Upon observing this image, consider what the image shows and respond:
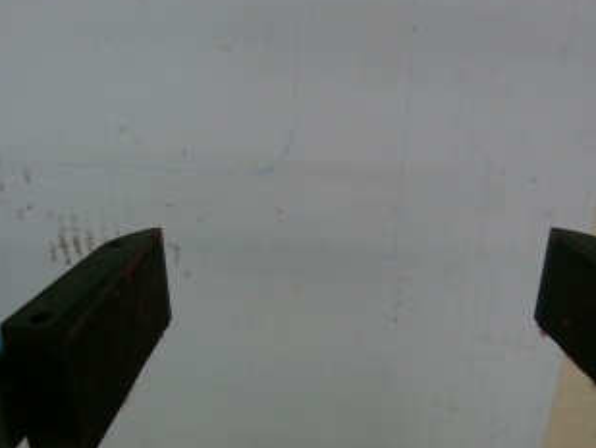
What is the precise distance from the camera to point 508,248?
0.235 meters

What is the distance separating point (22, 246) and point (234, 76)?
7.17 inches

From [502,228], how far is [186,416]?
24.5cm

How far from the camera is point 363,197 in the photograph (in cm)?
24.0

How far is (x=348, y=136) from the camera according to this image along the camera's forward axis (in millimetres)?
232

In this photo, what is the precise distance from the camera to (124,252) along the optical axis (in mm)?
82

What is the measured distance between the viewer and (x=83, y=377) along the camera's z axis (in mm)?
63

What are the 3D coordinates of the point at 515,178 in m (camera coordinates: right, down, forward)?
(0.119, -0.025, 0.225)

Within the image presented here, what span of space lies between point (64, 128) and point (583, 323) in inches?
10.79

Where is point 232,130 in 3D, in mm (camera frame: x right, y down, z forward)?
(-37, -53, 241)

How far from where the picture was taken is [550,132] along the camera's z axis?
21.6cm

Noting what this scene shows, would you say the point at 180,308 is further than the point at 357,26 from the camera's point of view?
Yes

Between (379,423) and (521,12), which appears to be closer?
(521,12)

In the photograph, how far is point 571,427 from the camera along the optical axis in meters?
0.263

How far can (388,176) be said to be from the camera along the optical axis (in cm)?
23.5

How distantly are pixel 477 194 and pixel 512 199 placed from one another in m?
0.019

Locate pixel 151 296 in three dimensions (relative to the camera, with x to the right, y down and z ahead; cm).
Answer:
(-3.0, 1.5, 8.6)

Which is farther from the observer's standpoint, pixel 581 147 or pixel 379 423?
pixel 379 423

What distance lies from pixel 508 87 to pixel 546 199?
0.213ft

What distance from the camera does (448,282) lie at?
0.245 meters

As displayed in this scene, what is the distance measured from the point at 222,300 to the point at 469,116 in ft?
0.598
